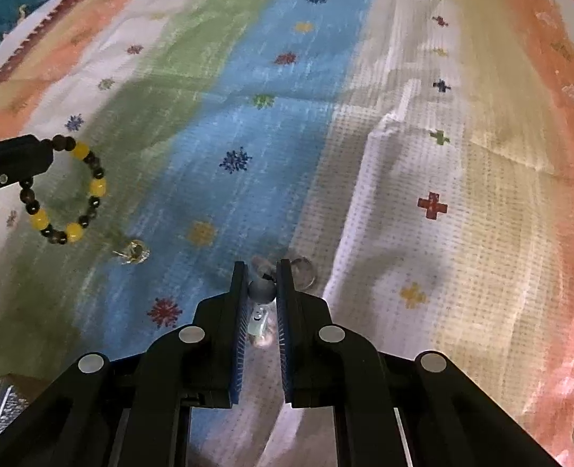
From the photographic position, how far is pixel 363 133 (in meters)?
0.222

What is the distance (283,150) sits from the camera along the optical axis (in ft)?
0.746

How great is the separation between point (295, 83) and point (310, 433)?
0.832ft

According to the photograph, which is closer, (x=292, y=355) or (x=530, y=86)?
(x=292, y=355)

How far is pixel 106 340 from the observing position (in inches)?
7.29

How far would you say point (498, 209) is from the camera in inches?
7.50

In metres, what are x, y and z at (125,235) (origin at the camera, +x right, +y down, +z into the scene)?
(-0.115, 0.004, 0.215)

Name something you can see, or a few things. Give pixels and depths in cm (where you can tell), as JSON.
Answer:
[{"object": "yellow-and-dark bracelet", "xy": [69, 188]}, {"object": "pale bracelet", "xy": [258, 315]}, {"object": "striped woven bedspread", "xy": [453, 145], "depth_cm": 21.1}]

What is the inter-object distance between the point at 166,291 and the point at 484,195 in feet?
0.730

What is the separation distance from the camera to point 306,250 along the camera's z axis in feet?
0.650

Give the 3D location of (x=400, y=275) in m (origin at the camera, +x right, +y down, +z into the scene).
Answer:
(0.068, 0.026, 0.186)

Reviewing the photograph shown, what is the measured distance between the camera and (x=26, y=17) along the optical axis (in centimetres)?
38.0

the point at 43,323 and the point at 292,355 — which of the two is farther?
the point at 43,323

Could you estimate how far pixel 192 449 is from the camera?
0.160 m

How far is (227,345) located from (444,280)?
0.495ft

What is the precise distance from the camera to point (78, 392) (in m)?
0.055

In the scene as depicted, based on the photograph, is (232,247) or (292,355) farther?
(232,247)

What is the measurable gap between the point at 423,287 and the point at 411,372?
0.120 m
